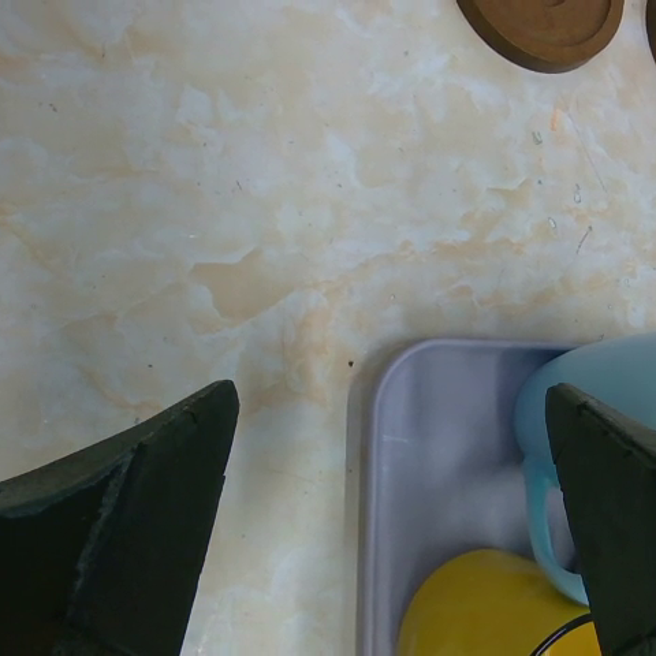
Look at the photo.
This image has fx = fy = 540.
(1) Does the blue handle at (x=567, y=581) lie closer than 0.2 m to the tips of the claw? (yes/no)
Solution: Yes
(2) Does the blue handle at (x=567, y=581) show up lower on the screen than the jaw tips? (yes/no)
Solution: Yes
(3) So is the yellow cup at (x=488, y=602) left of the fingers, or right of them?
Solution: Right
